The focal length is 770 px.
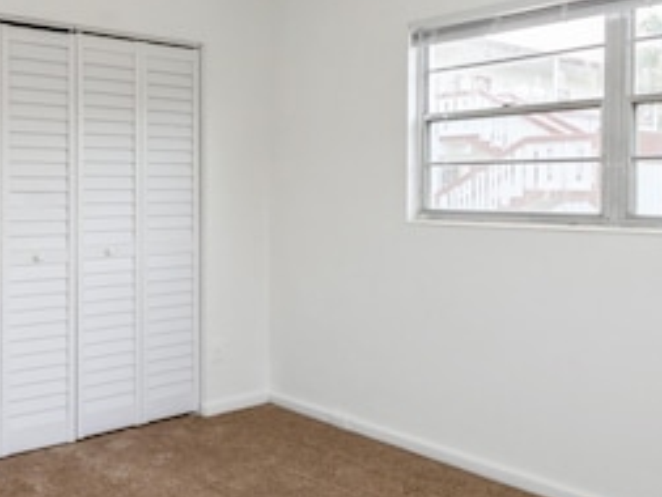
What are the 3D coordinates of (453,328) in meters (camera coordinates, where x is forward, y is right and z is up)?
(3.71, 0.53, -0.35)

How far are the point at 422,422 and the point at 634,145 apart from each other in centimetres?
159

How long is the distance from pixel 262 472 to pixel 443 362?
3.17 feet

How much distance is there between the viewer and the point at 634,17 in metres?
3.14

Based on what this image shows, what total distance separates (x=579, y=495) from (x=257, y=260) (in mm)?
2028

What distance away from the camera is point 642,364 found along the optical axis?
10.3 feet

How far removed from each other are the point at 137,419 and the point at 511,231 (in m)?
2.11

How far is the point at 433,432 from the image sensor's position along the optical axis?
3.84 meters

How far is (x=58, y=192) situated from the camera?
3614mm

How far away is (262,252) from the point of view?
4.54m

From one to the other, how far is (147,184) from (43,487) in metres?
1.57

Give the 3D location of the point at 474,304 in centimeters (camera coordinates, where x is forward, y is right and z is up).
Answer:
(362, 61, -23)

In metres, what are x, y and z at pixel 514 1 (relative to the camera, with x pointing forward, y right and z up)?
(3.36, 0.76, 1.07)

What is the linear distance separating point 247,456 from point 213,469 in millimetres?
234

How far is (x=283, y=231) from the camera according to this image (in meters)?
4.47

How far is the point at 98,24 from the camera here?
12.0 ft

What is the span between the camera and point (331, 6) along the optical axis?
410 centimetres

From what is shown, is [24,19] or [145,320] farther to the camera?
[145,320]

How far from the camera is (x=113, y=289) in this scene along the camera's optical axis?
153 inches
